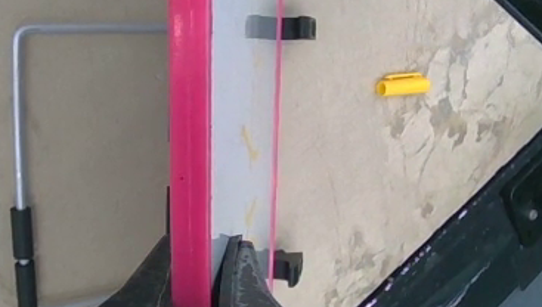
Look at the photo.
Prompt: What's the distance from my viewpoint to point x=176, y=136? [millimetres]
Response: Looks like 96 millimetres.

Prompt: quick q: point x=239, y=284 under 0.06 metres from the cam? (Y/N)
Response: N

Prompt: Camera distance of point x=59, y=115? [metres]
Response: The depth is 0.320 metres.

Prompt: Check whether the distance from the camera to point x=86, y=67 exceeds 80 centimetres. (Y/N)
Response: N

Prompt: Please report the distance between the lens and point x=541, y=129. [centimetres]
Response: The camera is 56.9 centimetres from point x=541, y=129.

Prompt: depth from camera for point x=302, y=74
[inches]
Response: It's about 15.9 inches away.

